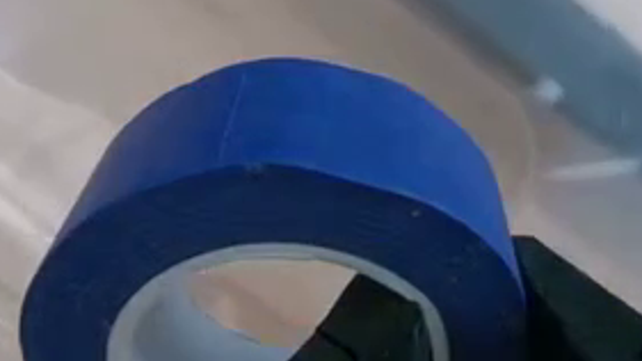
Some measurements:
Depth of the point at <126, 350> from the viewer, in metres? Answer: About 0.095 meters.
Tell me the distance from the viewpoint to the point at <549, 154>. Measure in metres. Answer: About 0.186 meters.
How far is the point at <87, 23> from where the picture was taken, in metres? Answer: About 0.185 meters.
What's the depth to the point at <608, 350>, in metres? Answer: About 0.068 meters.
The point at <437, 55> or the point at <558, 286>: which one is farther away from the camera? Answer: The point at <437, 55>.
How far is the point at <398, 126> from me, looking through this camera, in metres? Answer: About 0.089 meters.
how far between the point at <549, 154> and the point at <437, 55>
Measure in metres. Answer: About 0.039 meters.
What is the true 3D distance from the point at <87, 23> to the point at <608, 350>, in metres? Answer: About 0.154 meters.
